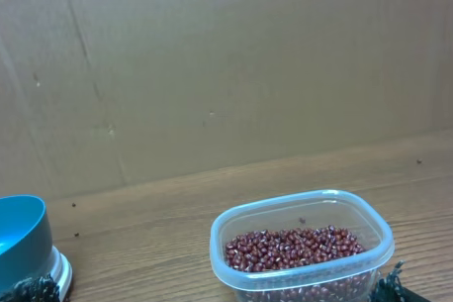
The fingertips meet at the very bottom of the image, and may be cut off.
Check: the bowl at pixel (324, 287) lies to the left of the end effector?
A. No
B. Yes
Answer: A.
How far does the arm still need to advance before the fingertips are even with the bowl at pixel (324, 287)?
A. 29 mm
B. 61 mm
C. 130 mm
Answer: C.
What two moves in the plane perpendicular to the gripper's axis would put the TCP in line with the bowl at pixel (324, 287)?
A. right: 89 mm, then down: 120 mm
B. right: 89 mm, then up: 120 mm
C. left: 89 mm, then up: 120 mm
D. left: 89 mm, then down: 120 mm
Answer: A.
